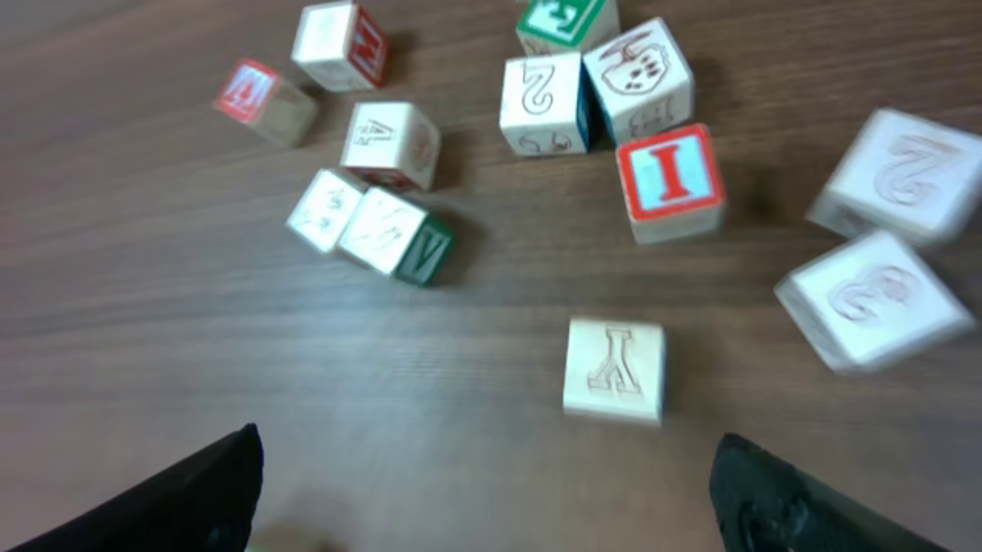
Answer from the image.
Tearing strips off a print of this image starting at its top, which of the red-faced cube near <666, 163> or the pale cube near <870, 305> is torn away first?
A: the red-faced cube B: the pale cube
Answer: A: the red-faced cube
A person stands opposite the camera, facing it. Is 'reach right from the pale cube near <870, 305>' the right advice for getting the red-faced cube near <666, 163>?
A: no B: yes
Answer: B: yes
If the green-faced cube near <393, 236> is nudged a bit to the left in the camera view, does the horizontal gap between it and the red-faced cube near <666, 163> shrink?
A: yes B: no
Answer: B: no
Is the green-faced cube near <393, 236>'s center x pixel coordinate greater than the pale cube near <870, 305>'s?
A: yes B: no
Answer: B: no
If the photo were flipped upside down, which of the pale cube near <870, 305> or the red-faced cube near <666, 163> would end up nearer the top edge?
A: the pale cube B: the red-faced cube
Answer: A: the pale cube
